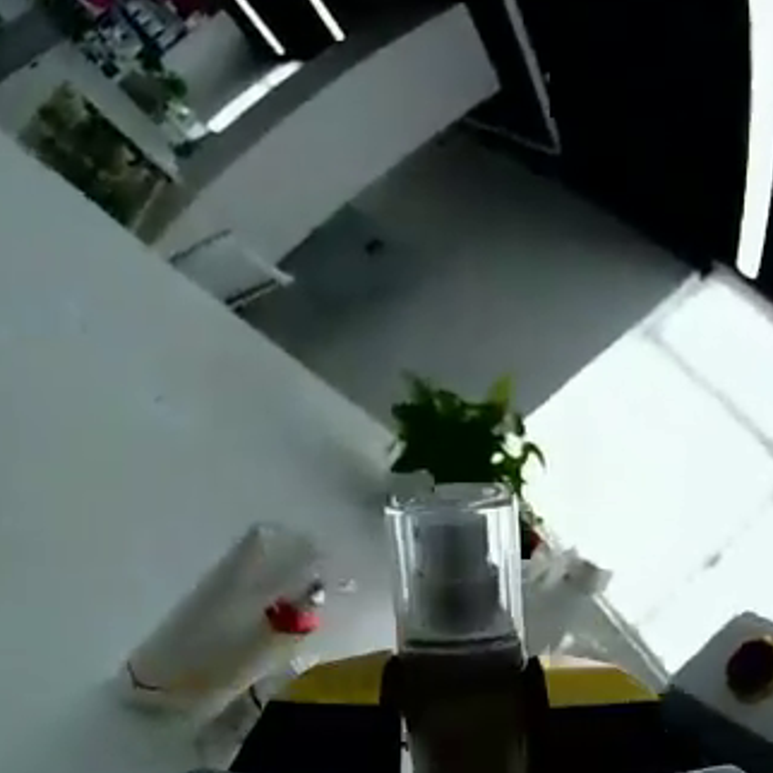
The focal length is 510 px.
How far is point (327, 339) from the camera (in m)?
3.070
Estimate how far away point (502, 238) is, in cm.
289.8
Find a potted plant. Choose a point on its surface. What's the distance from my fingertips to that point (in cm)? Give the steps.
Where the fingertips would meet: at (436, 634), depth ≈ 12.4 cm
Potted plant: at (452, 438), depth ≈ 108.2 cm
Ahead = object depth − fingertip depth = 108.2 − 12.4 = 95.8 cm
Right of the fingertips ≈ 1.6 cm
Down from the fingertips ≈ -5.1 cm
Straight-line distance = √(ahead² + right² + down²) = √(95.8² + 1.6² + (-5.1)²) = 95.9 cm
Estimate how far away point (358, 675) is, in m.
0.095
